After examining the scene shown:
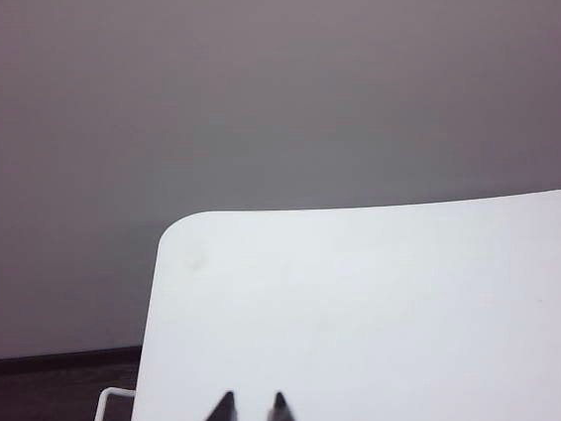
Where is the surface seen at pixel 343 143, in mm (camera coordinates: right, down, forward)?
(113, -120, 806)

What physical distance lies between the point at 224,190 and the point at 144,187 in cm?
14.3

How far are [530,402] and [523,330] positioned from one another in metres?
0.06

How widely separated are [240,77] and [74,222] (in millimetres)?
422

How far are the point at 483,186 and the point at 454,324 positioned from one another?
63.7 centimetres

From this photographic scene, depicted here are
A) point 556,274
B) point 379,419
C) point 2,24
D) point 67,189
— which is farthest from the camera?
point 67,189

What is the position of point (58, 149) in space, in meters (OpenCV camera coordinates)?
(-0.368, -0.101, 0.769)

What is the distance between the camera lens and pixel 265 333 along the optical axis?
0.34 m

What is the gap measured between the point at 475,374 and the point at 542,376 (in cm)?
4.6

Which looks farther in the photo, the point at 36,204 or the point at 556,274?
the point at 36,204

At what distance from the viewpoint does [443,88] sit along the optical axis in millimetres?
757

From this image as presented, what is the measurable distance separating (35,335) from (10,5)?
2.346ft

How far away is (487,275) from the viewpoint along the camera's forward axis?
0.38 metres

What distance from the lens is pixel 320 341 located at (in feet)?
1.08

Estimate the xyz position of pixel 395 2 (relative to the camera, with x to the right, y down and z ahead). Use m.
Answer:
(0.170, -0.306, 0.668)

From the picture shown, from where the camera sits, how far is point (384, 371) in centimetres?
30.7

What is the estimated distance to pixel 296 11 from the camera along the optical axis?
2.187ft

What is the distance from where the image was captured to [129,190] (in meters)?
0.83

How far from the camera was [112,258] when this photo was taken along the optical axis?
923mm

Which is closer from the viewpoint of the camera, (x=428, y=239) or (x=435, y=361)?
(x=435, y=361)

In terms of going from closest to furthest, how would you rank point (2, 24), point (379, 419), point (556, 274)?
point (379, 419) < point (556, 274) < point (2, 24)

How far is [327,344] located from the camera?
0.33 m

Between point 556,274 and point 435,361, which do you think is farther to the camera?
point 556,274
